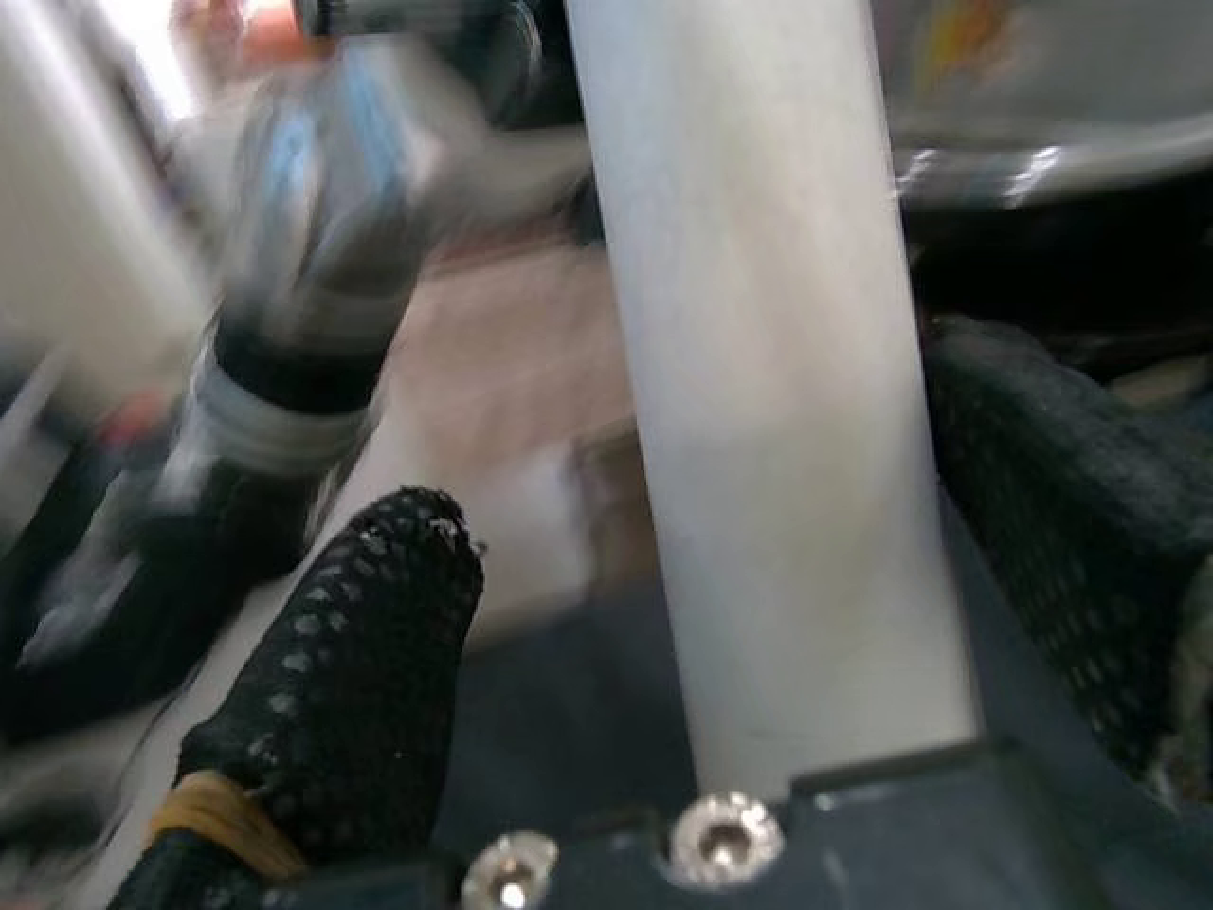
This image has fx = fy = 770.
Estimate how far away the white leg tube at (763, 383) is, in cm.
8.7
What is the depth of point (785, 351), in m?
0.081
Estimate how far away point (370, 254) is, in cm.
22.0
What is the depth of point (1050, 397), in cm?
7.4
